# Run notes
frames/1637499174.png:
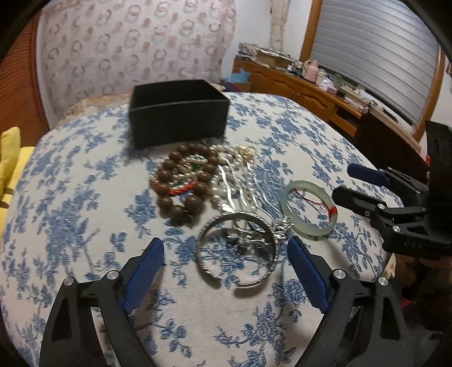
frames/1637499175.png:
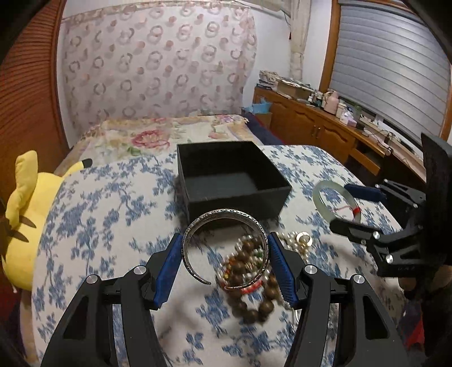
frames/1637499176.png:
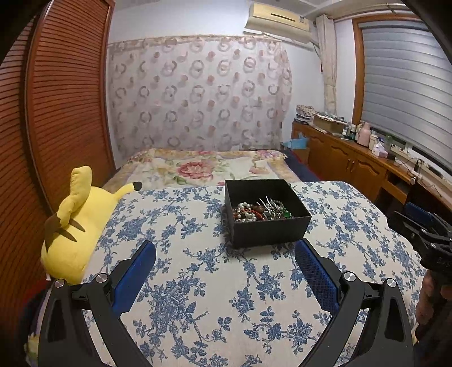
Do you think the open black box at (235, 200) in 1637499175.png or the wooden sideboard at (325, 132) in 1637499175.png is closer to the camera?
It looks like the open black box is nearer.
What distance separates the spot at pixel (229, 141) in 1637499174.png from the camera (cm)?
Somewhere near 23.8 cm.
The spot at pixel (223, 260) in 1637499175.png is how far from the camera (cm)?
It's 18.5 cm away.
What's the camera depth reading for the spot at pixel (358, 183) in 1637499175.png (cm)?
That's 35.4 cm.
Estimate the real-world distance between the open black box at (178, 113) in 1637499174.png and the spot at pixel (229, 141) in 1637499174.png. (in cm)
Best guess: 8.4 cm.
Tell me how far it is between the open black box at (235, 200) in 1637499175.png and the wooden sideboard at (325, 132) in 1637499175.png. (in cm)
Best guess: 147.3 cm.
